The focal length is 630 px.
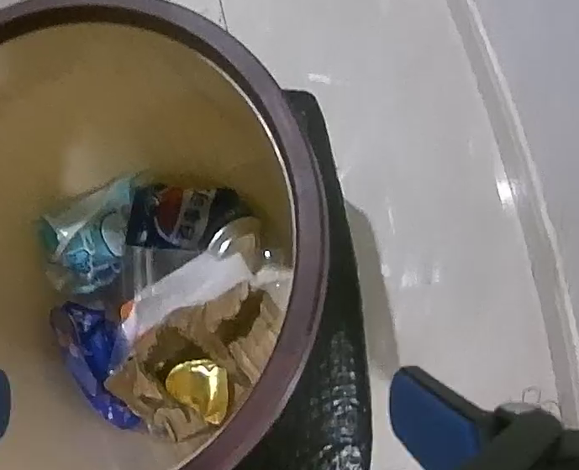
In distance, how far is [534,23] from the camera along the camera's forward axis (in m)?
0.572

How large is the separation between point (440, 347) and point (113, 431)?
43.0 centimetres

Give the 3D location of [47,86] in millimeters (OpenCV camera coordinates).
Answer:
(-134, -84, 324)

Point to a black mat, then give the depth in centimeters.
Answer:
(339,352), 48.8 centimeters

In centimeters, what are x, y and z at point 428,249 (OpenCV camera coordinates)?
(16.9, 1.8, 74.7)

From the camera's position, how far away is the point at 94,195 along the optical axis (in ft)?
1.418

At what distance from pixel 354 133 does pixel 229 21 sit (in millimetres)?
244

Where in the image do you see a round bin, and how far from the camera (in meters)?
(281, 133), 0.245 meters

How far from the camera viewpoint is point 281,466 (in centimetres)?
47.3

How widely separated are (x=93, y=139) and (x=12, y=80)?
0.293 ft

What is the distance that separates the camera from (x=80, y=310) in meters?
0.455

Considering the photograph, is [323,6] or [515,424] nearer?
[515,424]

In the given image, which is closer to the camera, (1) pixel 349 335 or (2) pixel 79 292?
(2) pixel 79 292

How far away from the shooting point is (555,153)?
0.607 metres

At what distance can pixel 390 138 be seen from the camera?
78.2cm

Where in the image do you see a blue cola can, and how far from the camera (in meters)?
(184, 213), 0.468 meters

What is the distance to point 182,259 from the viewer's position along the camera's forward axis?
443 millimetres

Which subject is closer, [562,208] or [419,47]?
[562,208]

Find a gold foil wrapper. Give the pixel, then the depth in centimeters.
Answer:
(194,387), 39.8 centimeters

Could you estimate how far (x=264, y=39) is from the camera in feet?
2.729

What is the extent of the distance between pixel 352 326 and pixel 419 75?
1.374ft
